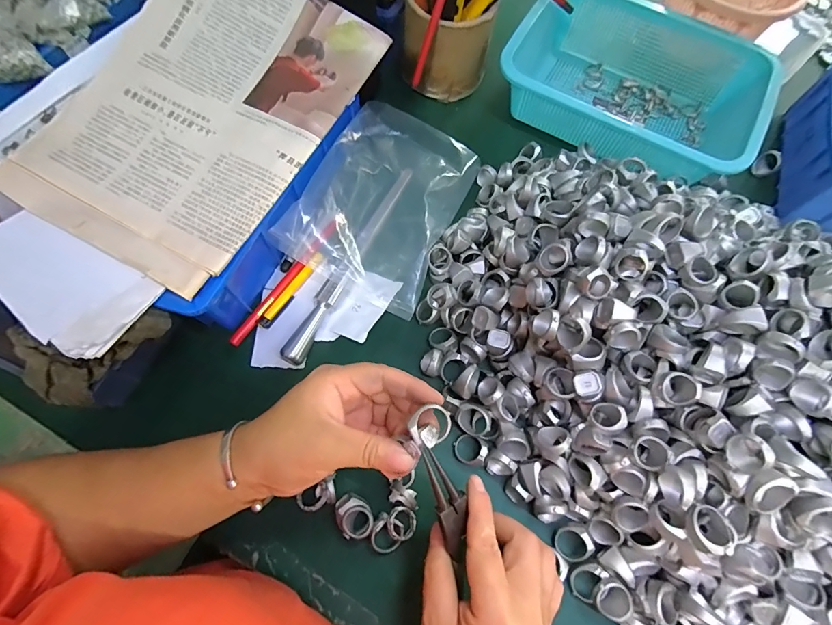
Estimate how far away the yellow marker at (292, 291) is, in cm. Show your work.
Edge pixels: (318, 259), (261, 326)
Physical span across the line of sight ≈ 8.4 cm
Apparent span = sqrt((318 - 261)^2 + (326 - 259)^2) = 88 px
Focal length ≈ 400 px
Depth = focal length * physical span / apparent span = 400 * 8.4 / 88 = 38.2 cm
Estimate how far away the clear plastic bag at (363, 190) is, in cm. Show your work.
Edge pixels: (415, 117), (329, 274)
Physical span across the line of sight ≈ 17.4 cm
Apparent span = sqrt((415 - 329)^2 + (274 - 117)^2) = 179 px
Depth = focal length * physical span / apparent span = 400 * 17.4 / 179 = 38.9 cm
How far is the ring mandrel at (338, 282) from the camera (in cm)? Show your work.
Edge pixels: (403, 171), (291, 364)
Physical span across the line of sight ≈ 21.8 cm
Apparent span = sqrt((403 - 291)^2 + (364 - 171)^2) = 223 px
Depth = focal length * physical span / apparent span = 400 * 21.8 / 223 = 39.1 cm
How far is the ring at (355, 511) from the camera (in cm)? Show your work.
Edge pixels: (354, 493), (354, 539)
Physical span across the line of sight ≈ 3.6 cm
Apparent span = 539 - 493 = 46 px
Depth = focal length * physical span / apparent span = 400 * 3.6 / 46 = 31.3 cm
